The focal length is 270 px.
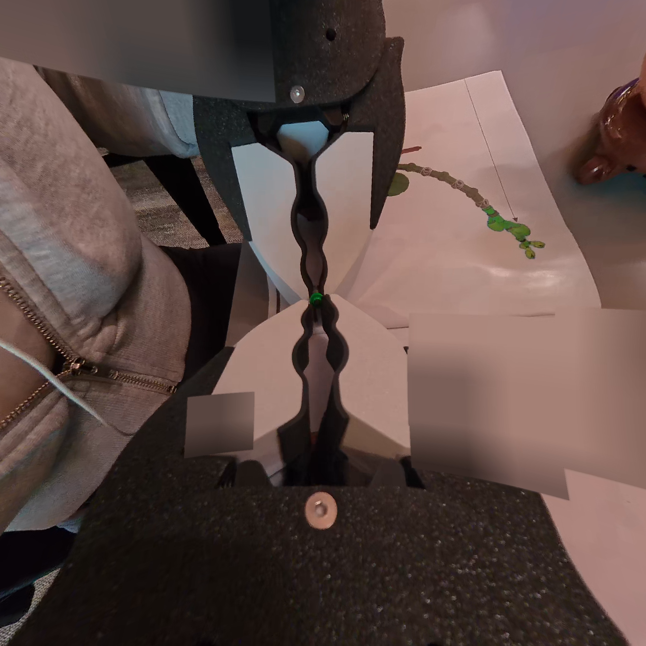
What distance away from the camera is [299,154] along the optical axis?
0.142m

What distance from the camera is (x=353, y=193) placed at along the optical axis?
12.7 centimetres

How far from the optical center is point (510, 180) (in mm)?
170

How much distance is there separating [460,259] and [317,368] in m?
0.105

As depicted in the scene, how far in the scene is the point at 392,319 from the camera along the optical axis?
15.4cm

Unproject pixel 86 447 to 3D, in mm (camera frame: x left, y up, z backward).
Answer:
(163, -86, -187)

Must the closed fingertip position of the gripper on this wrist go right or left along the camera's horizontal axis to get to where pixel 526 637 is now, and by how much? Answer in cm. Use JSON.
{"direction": "right", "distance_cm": 2.9}

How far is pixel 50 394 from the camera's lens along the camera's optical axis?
14.4 cm

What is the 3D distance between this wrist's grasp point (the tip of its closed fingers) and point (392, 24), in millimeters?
297

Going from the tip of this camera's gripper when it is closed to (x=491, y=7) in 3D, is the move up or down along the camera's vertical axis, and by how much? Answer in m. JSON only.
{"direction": "up", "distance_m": 0.261}

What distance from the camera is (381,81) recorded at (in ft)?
0.367

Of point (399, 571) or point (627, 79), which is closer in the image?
point (399, 571)

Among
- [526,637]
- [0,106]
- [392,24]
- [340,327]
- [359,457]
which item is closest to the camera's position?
[526,637]

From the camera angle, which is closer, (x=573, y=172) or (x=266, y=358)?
(x=266, y=358)

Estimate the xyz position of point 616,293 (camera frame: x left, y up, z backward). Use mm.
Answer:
(-147, 15, -136)

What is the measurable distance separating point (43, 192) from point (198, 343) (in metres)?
0.175

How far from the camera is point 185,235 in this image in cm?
118.6

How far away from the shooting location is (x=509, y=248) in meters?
0.155

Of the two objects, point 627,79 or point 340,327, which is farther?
point 627,79

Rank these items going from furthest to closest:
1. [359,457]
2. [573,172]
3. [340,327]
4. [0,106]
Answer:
[573,172] > [0,106] > [340,327] > [359,457]

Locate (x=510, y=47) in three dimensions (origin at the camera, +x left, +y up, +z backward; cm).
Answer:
(-14.6, 21.6, -21.2)

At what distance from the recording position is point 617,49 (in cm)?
18.9

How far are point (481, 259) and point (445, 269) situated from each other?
21mm

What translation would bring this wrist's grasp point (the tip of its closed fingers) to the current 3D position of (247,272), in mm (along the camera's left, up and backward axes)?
(51, 25, -44)

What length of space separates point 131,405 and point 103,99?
23.2 centimetres

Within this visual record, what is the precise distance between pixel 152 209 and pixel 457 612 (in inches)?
63.74

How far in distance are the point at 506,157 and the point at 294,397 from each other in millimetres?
208
